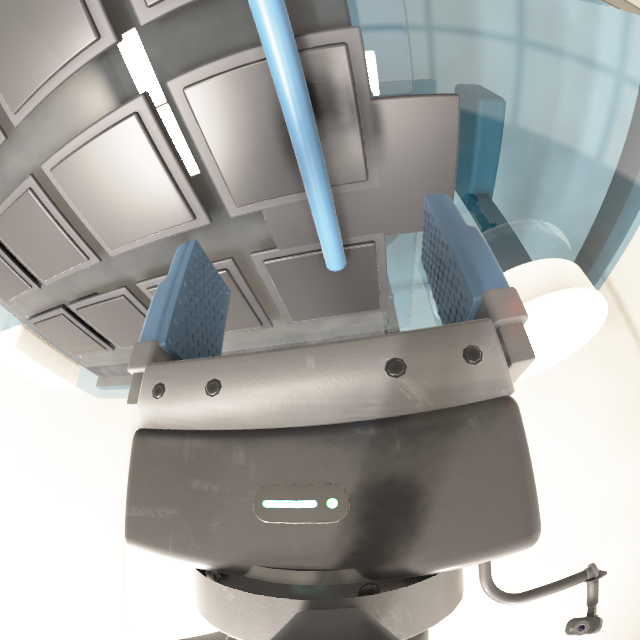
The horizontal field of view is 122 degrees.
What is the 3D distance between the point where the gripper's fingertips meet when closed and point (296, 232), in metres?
0.099

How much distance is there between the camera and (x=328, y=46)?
0.355 feet

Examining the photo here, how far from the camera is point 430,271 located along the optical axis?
0.397 feet

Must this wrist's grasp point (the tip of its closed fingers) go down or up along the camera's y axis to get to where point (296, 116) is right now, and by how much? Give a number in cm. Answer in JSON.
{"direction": "up", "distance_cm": 7.4}

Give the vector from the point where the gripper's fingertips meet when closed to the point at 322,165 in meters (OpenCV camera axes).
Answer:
(0.004, -0.059, 0.034)

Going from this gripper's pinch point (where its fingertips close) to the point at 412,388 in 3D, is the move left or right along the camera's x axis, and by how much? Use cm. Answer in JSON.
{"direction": "right", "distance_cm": 2.2}

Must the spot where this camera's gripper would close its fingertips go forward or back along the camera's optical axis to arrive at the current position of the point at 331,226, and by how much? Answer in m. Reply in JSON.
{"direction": "forward", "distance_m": 0.070}

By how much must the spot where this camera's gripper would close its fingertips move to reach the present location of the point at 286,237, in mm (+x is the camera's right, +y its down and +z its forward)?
(-23, -31, 95)

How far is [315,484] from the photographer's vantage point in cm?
5.2

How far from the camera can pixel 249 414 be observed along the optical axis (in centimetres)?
6.4

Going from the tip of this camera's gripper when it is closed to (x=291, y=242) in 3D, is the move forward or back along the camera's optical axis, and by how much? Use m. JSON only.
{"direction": "forward", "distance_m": 0.100}

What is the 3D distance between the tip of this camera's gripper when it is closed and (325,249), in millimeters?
91

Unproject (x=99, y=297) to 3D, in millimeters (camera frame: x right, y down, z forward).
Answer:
(-238, -24, 265)

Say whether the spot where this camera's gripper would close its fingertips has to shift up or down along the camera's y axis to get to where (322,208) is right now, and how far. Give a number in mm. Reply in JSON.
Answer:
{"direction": "up", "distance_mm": 40}

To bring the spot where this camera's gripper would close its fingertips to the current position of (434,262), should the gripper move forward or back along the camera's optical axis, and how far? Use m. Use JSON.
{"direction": "back", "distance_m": 0.017}

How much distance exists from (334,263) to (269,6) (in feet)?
0.585

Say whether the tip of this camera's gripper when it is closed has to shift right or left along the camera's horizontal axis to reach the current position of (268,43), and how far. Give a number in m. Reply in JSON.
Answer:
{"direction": "left", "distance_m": 0.022}

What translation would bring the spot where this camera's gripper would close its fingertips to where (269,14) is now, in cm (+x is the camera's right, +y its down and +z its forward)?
(-2.0, -10.6, -4.3)
